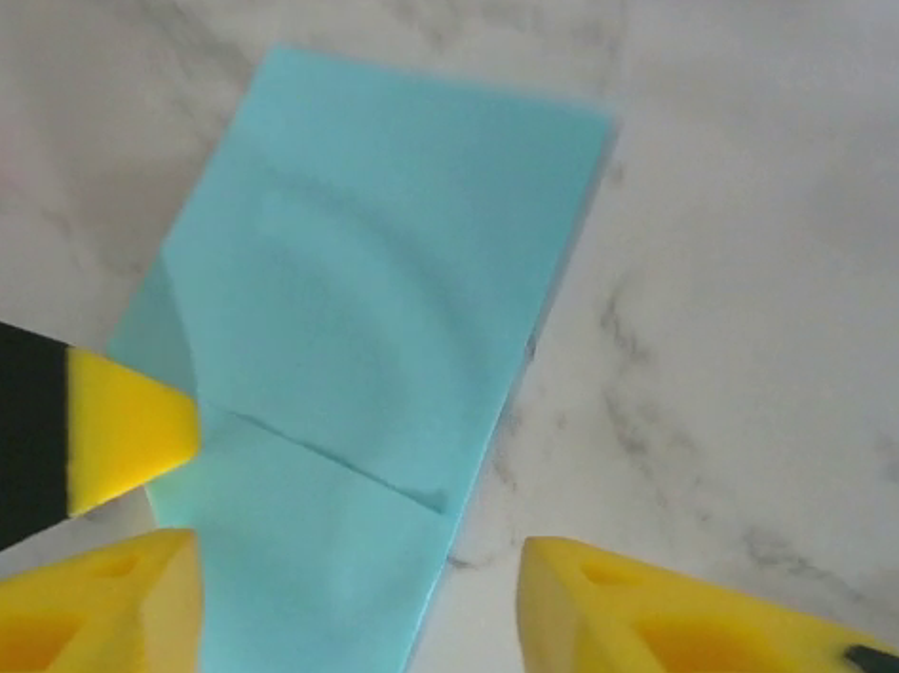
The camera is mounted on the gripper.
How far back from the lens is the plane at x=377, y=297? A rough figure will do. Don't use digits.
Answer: seven inches
